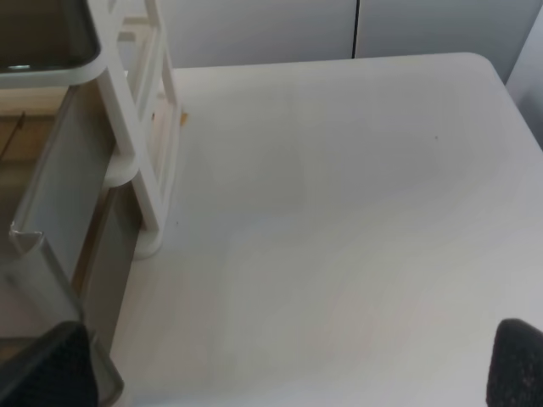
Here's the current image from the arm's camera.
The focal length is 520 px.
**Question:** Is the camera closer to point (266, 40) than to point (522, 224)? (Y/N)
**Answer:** N

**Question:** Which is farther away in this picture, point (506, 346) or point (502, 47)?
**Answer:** Farther: point (502, 47)

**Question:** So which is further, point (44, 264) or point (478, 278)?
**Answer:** Point (478, 278) is deeper.

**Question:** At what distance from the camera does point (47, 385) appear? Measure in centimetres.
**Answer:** Maybe 10 cm.

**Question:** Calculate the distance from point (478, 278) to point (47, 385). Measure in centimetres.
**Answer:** The distance is about 40 cm.

